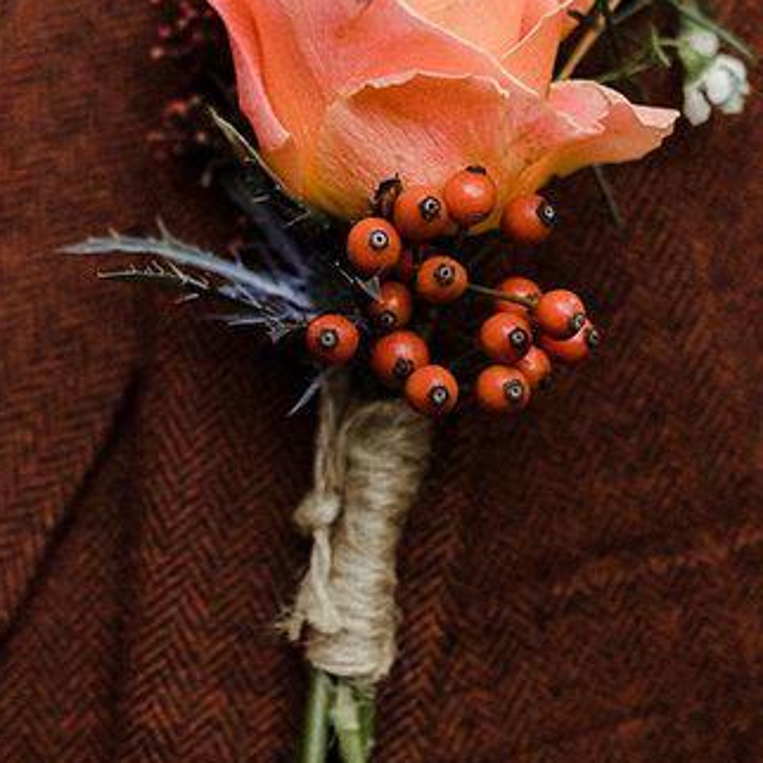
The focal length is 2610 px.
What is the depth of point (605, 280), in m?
0.35
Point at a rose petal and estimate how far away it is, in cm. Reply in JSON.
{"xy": [467, 136], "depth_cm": 30.0}
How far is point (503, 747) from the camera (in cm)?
34.6
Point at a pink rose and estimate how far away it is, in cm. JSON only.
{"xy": [408, 31], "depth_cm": 29.7}
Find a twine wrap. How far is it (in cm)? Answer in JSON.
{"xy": [356, 531], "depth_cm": 32.6}
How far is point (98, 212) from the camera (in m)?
0.35
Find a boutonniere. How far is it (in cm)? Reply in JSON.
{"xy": [413, 176], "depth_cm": 30.2}
